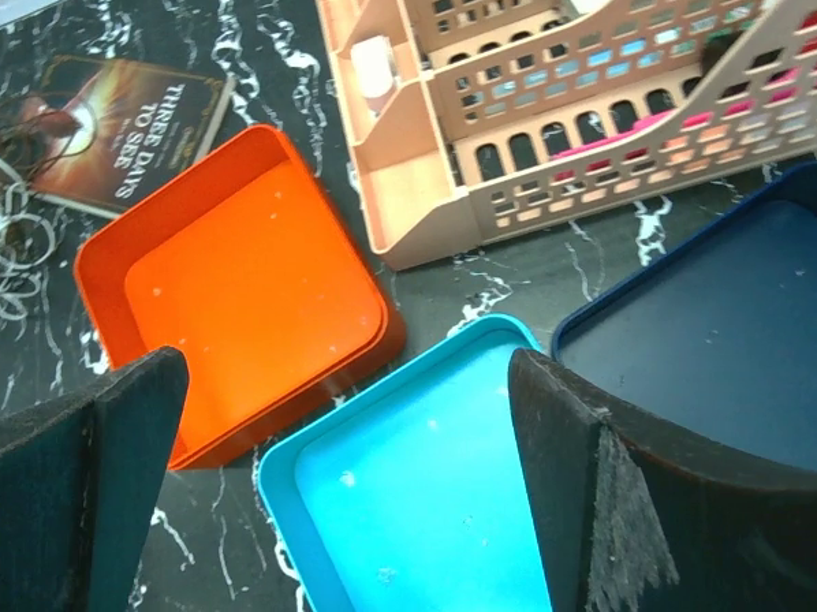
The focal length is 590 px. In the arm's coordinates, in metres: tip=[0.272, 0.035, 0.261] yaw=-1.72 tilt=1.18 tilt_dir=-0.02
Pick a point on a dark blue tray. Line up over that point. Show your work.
Dark blue tray: at (772, 338)
Going straight down, the gripper lands at: (472, 422)
Gap right in the image ~ 0.179 m
Gap up in the image ~ 0.043 m
Image right, in the arm's axes = (cos(yaw), sin(yaw)) = (cos(-1.72), sin(-1.72)) = (-0.149, -0.989)
Image up, in the arm's axes = (-sin(yaw), cos(yaw)) = (0.989, -0.149)
Move = gap right * image right + gap up * image up = 0.179 * (-0.149, -0.989) + 0.043 * (0.989, -0.149) = (0.016, -0.183) m
Target = tip + move = (0.272, 0.035) + (0.016, -0.183) = (0.288, -0.148) m
Distance to move = sqrt(0.016**2 + (-0.183)**2) = 0.184 m
Lined up before the move (within 0.02 m)? 0.184 >= 0.02, so no
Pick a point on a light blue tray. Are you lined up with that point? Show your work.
Light blue tray: at (391, 485)
Going straight down, the gripper lands at: (472, 422)
Gap right in the image ~ -0.055 m
Gap up in the image ~ -0.039 m
Image right, in the arm's axes = (cos(yaw), sin(yaw)) = (cos(-1.72), sin(-1.72)) = (-0.149, -0.989)
Image up, in the arm's axes = (-sin(yaw), cos(yaw)) = (0.989, -0.149)
Move = gap right * image right + gap up * image up = -0.055 * (-0.149, -0.989) + (-0.039) * (0.989, -0.149) = (-0.030, 0.060) m
Target = tip + move = (0.272, 0.035) + (-0.030, 0.060) = (0.242, 0.095) m
Distance to move = sqrt((-0.030)**2 + 0.060**2) = 0.067 m
Lined up (within 0.02 m)? 0.067 >= 0.02, so no
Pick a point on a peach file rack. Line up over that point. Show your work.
Peach file rack: at (515, 78)
Going straight down, the gripper lands at: (472, 422)
Gap right in the image ~ 0.046 m
Gap up in the image ~ 0.208 m
Image right, in the arm's axes = (cos(yaw), sin(yaw)) = (cos(-1.72), sin(-1.72)) = (-0.149, -0.989)
Image up, in the arm's axes = (-sin(yaw), cos(yaw)) = (0.989, -0.149)
Move = gap right * image right + gap up * image up = 0.046 * (-0.149, -0.989) + 0.208 * (0.989, -0.149) = (0.199, -0.076) m
Target = tip + move = (0.272, 0.035) + (0.199, -0.076) = (0.471, -0.041) m
Distance to move = sqrt(0.199**2 + (-0.076)**2) = 0.213 m
Lined up before the move (within 0.02 m)? 0.213 >= 0.02, so no
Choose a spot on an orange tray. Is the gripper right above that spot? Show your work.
Orange tray: at (222, 273)
Going straight down, the gripper lands at: (472, 422)
Gap right in the image ~ -0.186 m
Gap up in the image ~ 0.117 m
Image right, in the arm's axes = (cos(yaw), sin(yaw)) = (cos(-1.72), sin(-1.72)) = (-0.149, -0.989)
Image up, in the arm's axes = (-sin(yaw), cos(yaw)) = (0.989, -0.149)
Move = gap right * image right + gap up * image up = -0.186 * (-0.149, -0.989) + 0.117 * (0.989, -0.149) = (0.143, 0.167) m
Target = tip + move = (0.272, 0.035) + (0.143, 0.167) = (0.415, 0.202) m
Distance to move = sqrt(0.143**2 + 0.167**2) = 0.220 m
Lined up (within 0.02 m)? 0.220 >= 0.02, so no
